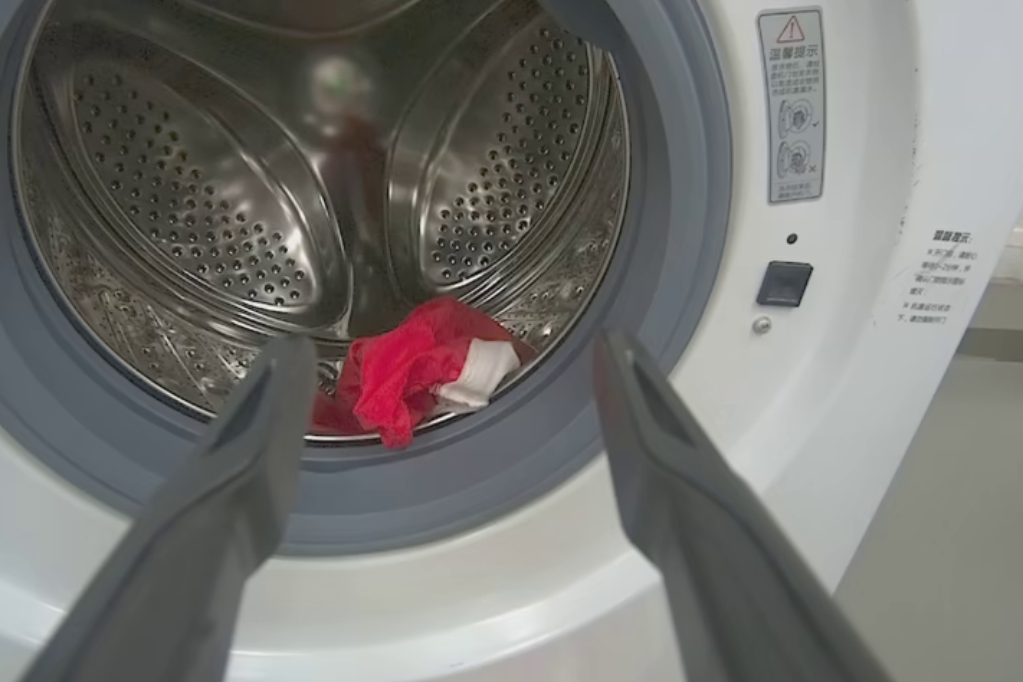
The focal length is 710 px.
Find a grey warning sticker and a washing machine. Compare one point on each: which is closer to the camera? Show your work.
Grey warning sticker: at (786, 26), depth ~ 27.9 cm
Washing machine: at (146, 51), depth ~ 59.5 cm
Comparison: 27.9 < 59.5
Answer: grey warning sticker
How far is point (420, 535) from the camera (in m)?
0.37
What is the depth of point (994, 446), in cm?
114.4
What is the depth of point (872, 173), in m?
0.31
